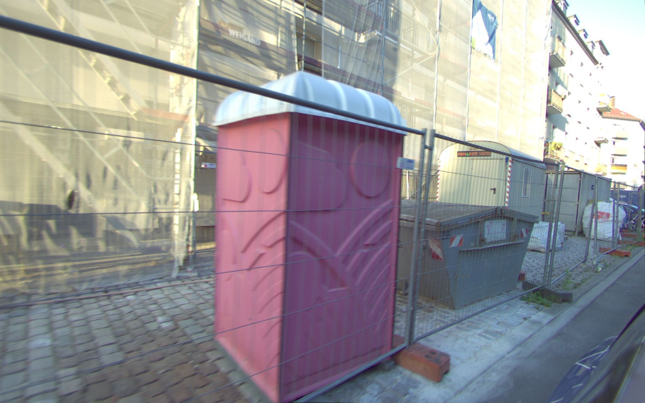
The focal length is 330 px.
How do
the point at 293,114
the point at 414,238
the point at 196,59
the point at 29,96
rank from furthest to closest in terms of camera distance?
the point at 29,96, the point at 414,238, the point at 293,114, the point at 196,59

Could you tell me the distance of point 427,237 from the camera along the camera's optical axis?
4192 millimetres

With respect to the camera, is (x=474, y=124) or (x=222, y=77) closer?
(x=222, y=77)

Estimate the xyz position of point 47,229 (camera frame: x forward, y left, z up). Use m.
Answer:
(6.76, 5.49, -0.63)

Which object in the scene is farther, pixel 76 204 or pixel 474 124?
pixel 474 124

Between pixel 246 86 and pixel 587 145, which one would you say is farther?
pixel 587 145

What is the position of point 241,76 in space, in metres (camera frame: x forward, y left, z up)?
(1.38, 0.32, 0.48)

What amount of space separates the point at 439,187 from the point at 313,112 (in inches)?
371

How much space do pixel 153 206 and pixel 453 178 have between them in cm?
858

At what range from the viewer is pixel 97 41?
1177 millimetres

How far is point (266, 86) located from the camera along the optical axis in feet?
5.04

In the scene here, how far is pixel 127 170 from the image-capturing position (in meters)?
7.06

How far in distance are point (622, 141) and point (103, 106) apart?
256 feet

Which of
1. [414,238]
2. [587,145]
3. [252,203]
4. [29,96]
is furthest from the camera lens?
[587,145]

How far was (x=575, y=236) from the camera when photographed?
1233 cm

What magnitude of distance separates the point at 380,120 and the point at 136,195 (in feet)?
12.7

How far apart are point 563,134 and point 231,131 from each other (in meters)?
33.3

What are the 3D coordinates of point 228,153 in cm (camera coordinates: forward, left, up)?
(287, 77, 37)

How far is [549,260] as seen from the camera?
758 centimetres

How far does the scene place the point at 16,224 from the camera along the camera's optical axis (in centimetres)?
596

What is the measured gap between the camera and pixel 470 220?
4.30 m

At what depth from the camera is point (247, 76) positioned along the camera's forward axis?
147cm

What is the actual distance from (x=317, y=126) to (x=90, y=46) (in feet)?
4.54
